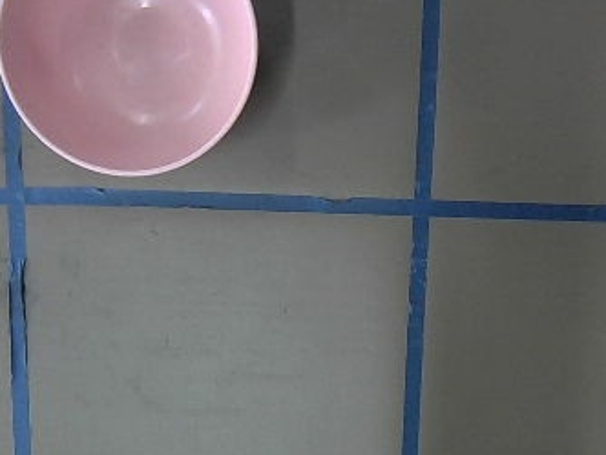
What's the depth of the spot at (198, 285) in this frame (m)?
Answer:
0.513 meters
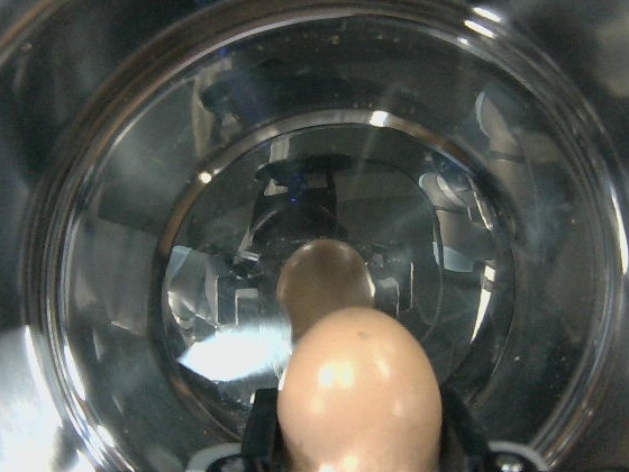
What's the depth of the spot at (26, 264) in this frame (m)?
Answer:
0.159 meters
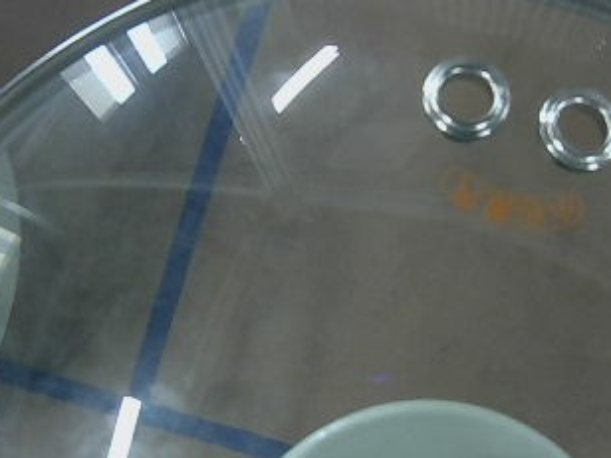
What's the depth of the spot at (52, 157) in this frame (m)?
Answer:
0.214 meters
